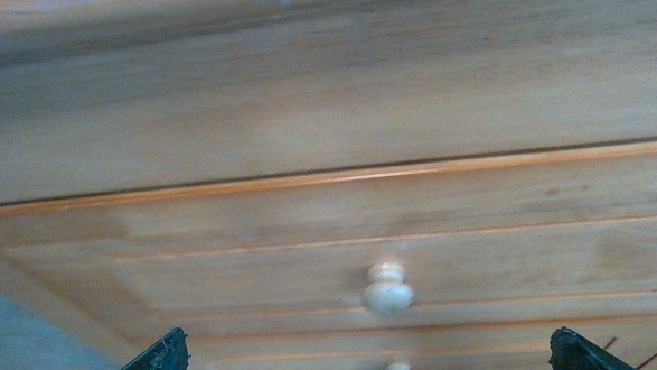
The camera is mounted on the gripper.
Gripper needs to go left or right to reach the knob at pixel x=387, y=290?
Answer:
right
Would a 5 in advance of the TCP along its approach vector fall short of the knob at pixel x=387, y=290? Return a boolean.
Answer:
false
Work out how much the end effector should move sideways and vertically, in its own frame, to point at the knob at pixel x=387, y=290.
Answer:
0.8 in to the right / 2.1 in down
